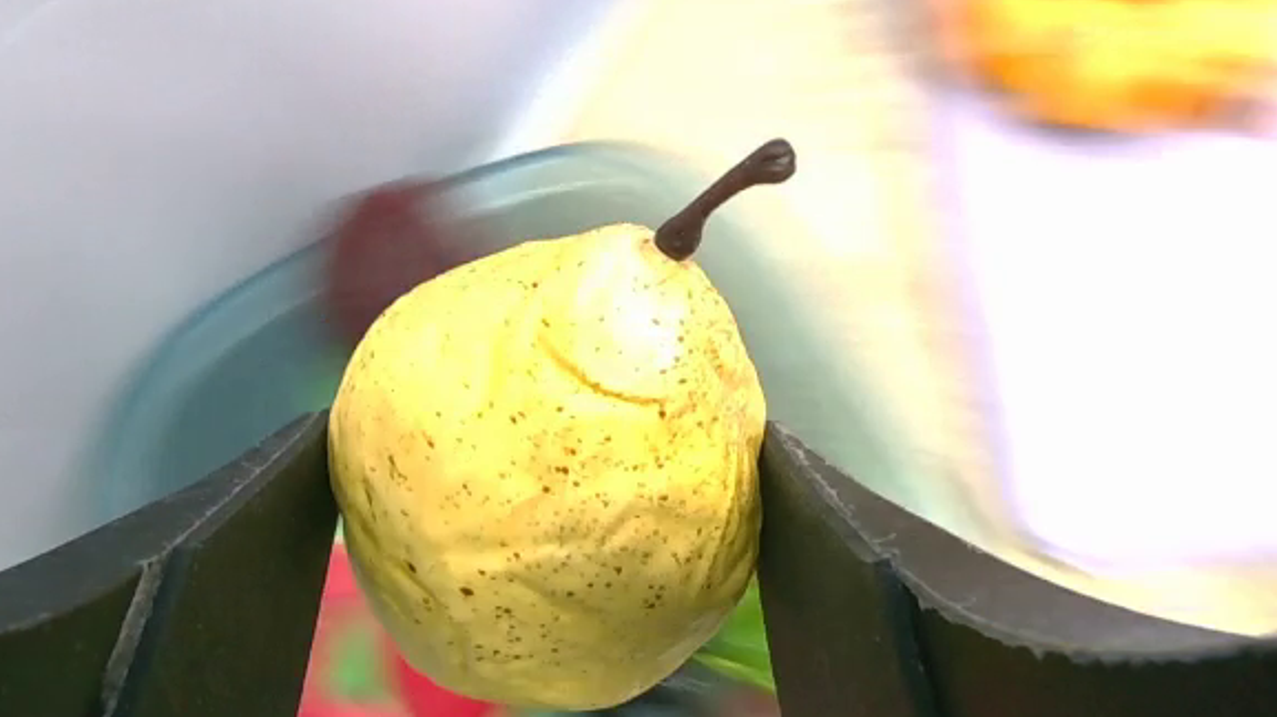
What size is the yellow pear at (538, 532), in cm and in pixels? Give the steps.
Real size ~ 6.4 cm
Endpoints: (522, 705), (567, 238)
Size in the image = sqrt((567 - 522)**2 + (705 - 238)**2) = 469 px
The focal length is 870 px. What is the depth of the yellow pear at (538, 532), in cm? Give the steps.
Distance = focal length * real size / size in the image = 870 * 6.4 / 469 = 11.9 cm
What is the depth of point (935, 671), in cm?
7.0
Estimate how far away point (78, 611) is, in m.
0.070
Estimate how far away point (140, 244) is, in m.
0.261
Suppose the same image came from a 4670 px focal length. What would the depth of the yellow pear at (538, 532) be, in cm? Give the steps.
Distance = focal length * real size / size in the image = 4670 * 6.4 / 469 = 63.7 cm
